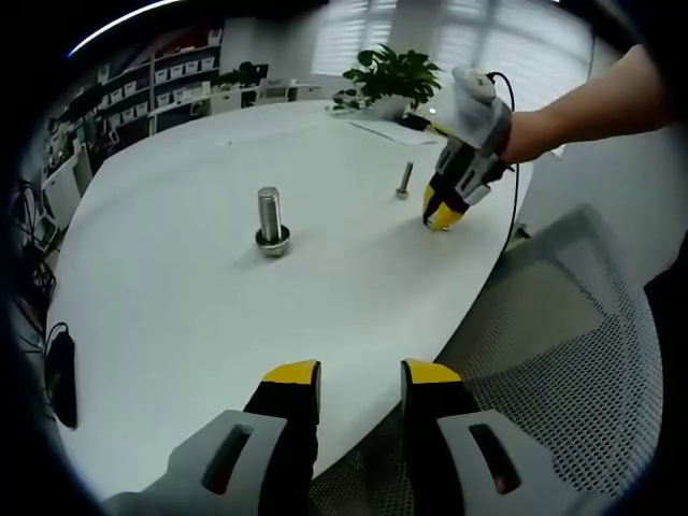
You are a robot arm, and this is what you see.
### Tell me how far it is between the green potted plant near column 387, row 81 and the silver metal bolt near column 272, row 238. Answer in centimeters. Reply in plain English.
Straight line: 89.8 cm.

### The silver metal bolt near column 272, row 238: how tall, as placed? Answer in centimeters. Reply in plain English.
I'd say 6.8 cm.

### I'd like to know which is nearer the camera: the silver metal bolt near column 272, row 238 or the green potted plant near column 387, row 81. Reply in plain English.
The silver metal bolt, it seems.

